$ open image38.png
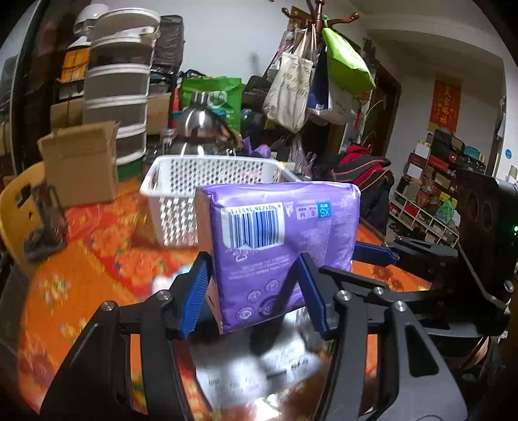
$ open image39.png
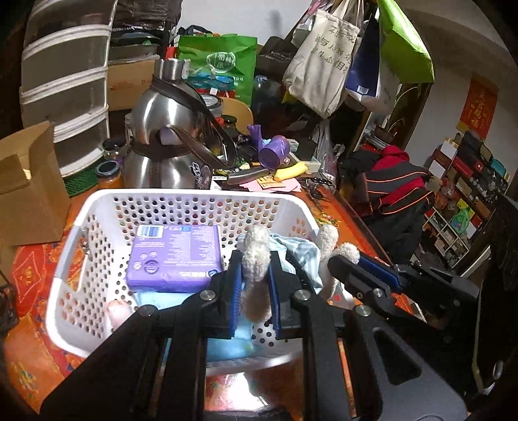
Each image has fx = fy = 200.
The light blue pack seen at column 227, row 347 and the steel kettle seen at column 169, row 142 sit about 27.5 cm from each other.
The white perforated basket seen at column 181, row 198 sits 25.2 cm from the camera.
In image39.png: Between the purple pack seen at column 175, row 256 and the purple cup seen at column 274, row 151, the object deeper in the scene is the purple cup.
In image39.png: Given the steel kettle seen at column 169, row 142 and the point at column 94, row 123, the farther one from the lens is the point at column 94, row 123.
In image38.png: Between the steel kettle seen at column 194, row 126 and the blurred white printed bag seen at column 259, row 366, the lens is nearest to the blurred white printed bag.
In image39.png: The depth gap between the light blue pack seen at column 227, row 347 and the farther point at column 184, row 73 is 3.8 cm.
